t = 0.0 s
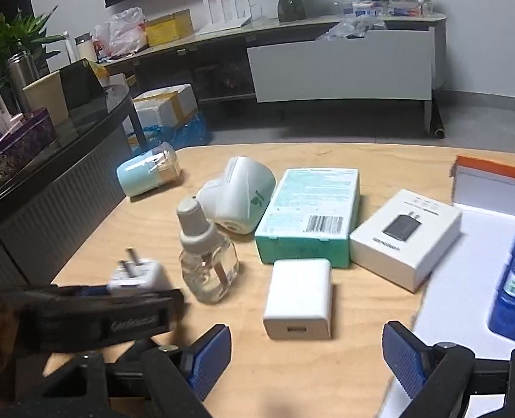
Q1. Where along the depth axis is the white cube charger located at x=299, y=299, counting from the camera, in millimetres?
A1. The distance between the lens and the white cube charger located at x=299, y=299 is 214 mm.

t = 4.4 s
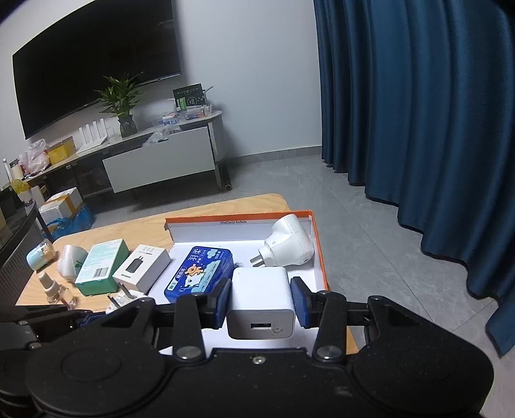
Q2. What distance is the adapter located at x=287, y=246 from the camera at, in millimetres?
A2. The adapter located at x=287, y=246 is at a depth of 285 mm.

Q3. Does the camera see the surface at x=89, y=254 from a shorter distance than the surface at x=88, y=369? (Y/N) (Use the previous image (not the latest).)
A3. N

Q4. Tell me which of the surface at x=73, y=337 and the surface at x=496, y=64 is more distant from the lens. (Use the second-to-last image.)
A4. As for the surface at x=73, y=337 and the surface at x=496, y=64, the farther away is the surface at x=496, y=64.

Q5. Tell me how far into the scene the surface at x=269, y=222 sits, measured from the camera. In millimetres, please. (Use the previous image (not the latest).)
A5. From the lens, the surface at x=269, y=222 is about 278 mm away.

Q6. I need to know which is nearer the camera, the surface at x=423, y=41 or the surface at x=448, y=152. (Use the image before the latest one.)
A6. Measured from the camera, the closer of the surface at x=423, y=41 and the surface at x=448, y=152 is the surface at x=448, y=152.

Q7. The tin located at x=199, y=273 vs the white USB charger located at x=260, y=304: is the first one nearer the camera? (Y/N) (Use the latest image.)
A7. N

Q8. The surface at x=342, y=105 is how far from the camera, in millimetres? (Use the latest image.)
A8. The depth of the surface at x=342, y=105 is 1200 mm.

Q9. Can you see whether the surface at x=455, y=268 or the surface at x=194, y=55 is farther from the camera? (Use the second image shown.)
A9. Of the surface at x=455, y=268 and the surface at x=194, y=55, the one sitting further away is the surface at x=194, y=55.

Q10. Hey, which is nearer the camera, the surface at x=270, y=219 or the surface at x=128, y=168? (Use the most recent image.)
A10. Comparing the surface at x=270, y=219 and the surface at x=128, y=168, the smaller distance from the camera belongs to the surface at x=270, y=219.

